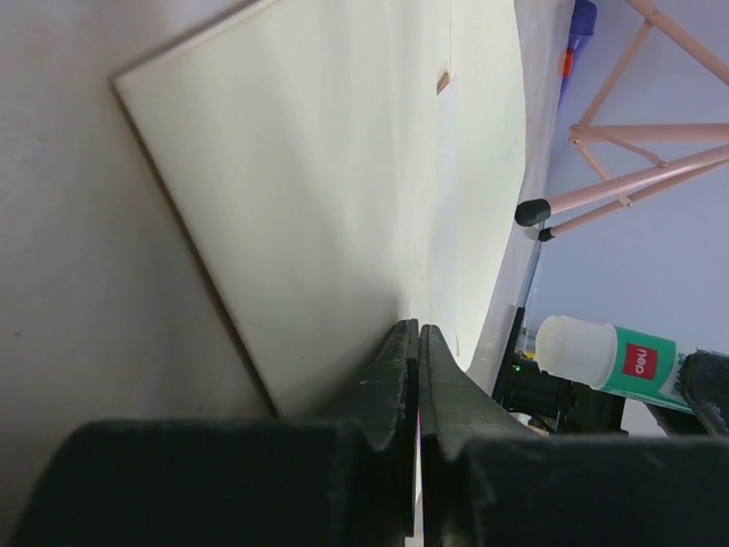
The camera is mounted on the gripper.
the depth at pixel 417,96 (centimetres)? 12.4 cm
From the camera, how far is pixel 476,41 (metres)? 0.160 m
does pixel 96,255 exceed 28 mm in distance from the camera yes
